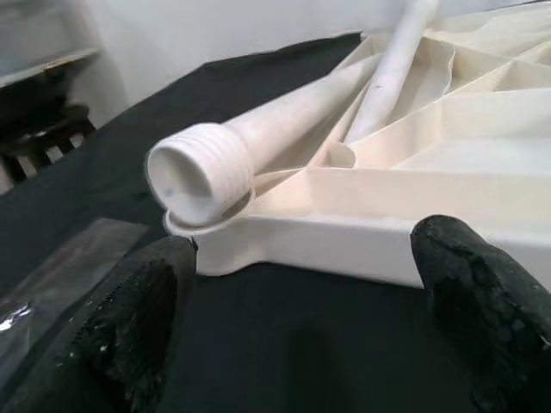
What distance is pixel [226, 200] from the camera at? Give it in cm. Depth: 18.7 cm.
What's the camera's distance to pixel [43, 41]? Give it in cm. Pixel [43, 41] sits about 83.1 cm away.
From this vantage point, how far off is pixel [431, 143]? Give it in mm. 270 mm.
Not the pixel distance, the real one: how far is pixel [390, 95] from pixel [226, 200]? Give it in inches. About 7.7 in apart.
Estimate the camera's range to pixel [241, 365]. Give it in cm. 16.8 cm.
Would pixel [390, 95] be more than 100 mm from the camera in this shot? yep
